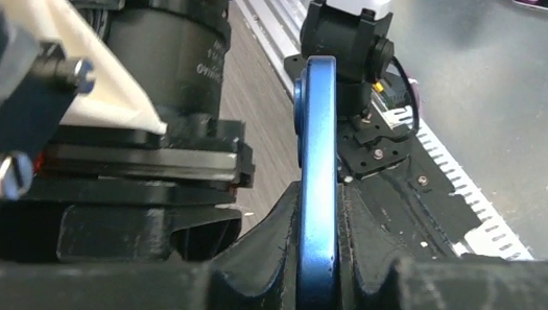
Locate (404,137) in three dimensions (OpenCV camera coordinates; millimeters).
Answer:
(147, -20, 495)

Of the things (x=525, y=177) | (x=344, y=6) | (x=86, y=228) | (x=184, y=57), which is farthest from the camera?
(x=525, y=177)

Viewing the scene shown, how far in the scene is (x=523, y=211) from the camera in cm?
44.5

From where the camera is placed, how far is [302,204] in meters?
0.096

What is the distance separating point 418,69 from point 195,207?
0.523 metres

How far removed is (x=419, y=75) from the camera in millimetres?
574

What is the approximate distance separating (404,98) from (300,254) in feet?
1.610

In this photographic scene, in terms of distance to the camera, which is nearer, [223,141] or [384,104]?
[223,141]

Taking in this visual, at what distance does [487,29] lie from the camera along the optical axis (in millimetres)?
637

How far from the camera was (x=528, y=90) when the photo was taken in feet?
1.826

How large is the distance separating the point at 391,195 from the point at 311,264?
0.391 metres

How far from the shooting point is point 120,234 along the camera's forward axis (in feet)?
0.323

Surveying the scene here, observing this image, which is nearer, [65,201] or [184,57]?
[65,201]

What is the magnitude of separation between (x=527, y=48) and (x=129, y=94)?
26.19 inches

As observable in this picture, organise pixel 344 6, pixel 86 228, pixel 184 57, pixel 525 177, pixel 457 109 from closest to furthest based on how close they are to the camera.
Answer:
pixel 86 228, pixel 184 57, pixel 344 6, pixel 525 177, pixel 457 109

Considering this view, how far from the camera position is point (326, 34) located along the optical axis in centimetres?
41.9

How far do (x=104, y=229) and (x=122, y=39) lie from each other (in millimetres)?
54

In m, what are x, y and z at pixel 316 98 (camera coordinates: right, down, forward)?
(0.011, -0.014, 0.109)

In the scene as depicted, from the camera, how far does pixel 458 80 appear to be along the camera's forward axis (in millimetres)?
568

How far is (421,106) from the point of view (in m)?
0.539

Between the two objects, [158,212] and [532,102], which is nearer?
[158,212]

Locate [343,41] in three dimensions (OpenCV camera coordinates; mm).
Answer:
(66, -106, 414)
